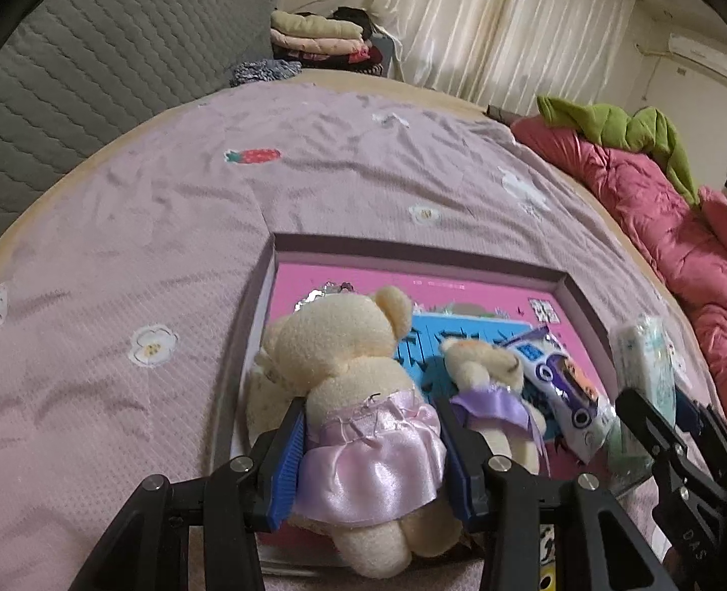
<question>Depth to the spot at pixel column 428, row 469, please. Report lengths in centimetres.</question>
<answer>7.7 cm</answer>
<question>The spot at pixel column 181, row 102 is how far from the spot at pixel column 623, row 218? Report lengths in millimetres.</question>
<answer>1251 mm</answer>
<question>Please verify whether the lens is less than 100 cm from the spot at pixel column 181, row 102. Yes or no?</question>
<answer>Yes</answer>
